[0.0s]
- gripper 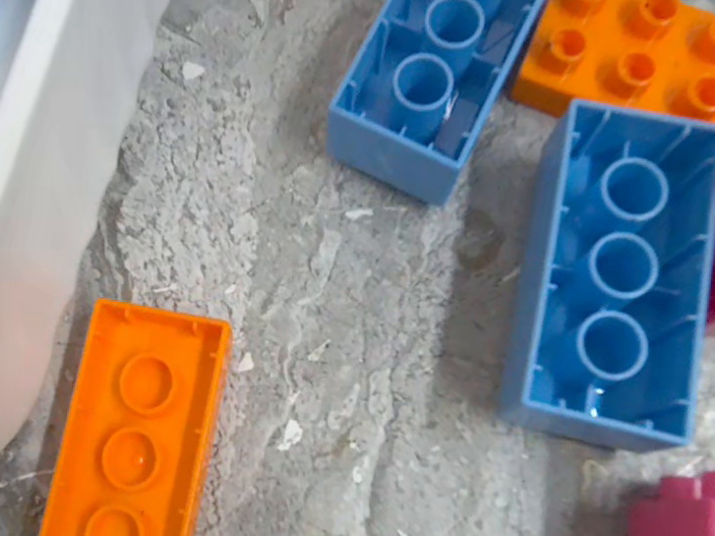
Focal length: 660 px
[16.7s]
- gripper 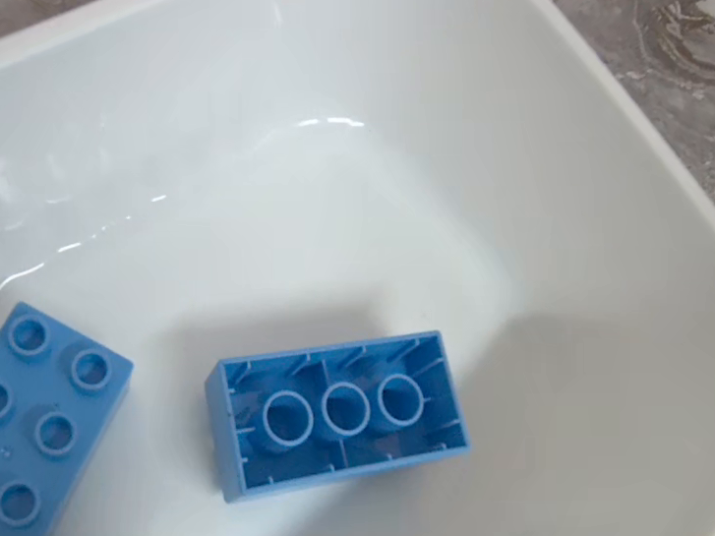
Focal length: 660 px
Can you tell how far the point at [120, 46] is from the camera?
Depth: 14.5 centimetres.
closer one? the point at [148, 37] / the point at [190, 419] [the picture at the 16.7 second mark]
The point at [148, 37].
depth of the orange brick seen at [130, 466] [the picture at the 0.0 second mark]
It's about 13.5 centimetres away.
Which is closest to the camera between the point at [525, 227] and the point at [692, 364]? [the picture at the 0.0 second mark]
Looks like the point at [692, 364].
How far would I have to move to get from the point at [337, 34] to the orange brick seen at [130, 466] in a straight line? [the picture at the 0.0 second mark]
It comes to 11.8 centimetres.
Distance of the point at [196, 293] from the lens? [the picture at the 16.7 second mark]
The camera is 18.7 centimetres from the point at [196, 293].
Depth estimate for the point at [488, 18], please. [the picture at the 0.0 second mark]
Roughly 17.4 centimetres.
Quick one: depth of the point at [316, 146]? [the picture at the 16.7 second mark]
I'd say 22.3 centimetres.
